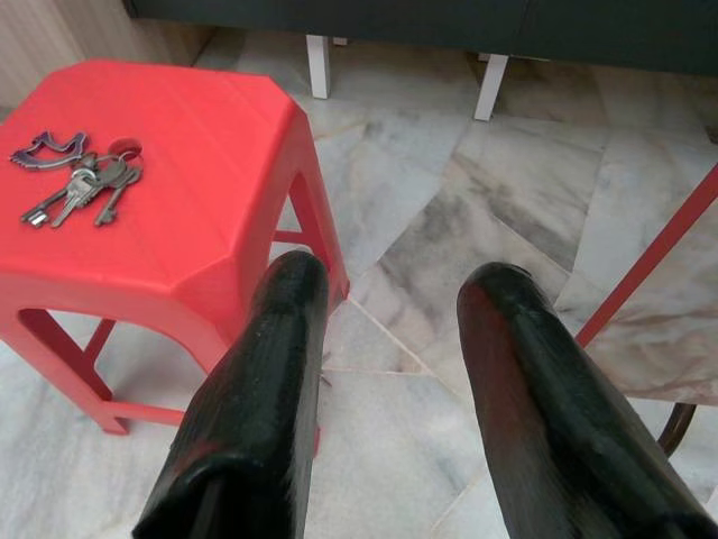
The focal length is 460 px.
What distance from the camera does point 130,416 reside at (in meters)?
0.603

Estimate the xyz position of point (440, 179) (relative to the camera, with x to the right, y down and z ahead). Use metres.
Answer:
(0.169, -0.190, 0.972)

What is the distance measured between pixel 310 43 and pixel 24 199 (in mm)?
782

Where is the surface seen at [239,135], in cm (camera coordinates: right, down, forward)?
(-10.8, -11.8, 40.6)

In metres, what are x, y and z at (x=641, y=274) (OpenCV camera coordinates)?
(0.201, 0.004, 0.325)

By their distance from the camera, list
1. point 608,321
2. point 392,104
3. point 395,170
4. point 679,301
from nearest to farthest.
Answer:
point 679,301
point 608,321
point 395,170
point 392,104

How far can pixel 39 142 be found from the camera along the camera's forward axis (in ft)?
1.280

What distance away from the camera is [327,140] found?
3.415 feet

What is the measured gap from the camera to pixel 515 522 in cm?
7.3

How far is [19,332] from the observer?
45.6 cm

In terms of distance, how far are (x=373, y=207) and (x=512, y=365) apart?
0.876 metres

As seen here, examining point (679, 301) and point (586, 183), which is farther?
point (586, 183)

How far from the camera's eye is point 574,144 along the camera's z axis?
40.17 inches

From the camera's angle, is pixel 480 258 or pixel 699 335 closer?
pixel 699 335

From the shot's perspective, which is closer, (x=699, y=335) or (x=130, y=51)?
(x=699, y=335)

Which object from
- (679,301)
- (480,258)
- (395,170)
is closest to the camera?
(679,301)

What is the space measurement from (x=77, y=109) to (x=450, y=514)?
65.8 cm

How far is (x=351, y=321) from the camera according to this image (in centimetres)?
79.7

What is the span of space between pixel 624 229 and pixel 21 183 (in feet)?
3.115

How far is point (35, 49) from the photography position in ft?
2.680

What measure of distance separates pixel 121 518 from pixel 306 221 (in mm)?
481

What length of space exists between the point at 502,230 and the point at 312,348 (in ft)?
2.862

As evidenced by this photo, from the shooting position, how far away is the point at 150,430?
686 millimetres
